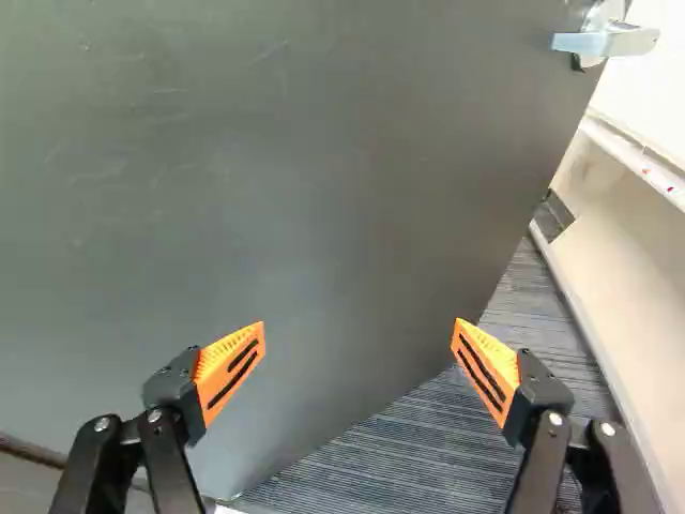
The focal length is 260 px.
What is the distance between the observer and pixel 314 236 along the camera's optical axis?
1.012ft

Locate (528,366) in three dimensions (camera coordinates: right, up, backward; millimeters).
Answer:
(87, -49, -123)

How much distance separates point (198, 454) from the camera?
49.8 centimetres

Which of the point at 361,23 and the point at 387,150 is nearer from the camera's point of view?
the point at 361,23

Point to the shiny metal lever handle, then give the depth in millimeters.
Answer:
(608, 40), 265 millimeters

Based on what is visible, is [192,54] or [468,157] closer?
[192,54]

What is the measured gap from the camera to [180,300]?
0.28 meters

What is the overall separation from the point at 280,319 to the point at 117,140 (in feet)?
0.86

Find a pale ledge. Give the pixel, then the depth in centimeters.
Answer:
(632, 160), 77.2 centimeters

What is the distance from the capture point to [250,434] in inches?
21.37

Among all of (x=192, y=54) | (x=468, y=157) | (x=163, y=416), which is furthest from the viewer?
(x=468, y=157)

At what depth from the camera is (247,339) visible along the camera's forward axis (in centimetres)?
16.5

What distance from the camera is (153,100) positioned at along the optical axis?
6.85 inches

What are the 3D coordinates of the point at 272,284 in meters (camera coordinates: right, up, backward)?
(-0.099, -0.022, -0.322)

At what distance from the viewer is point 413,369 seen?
791mm

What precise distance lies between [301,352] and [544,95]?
0.54m

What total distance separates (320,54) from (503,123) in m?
0.27

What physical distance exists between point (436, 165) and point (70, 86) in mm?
339

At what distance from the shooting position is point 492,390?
13.3 cm
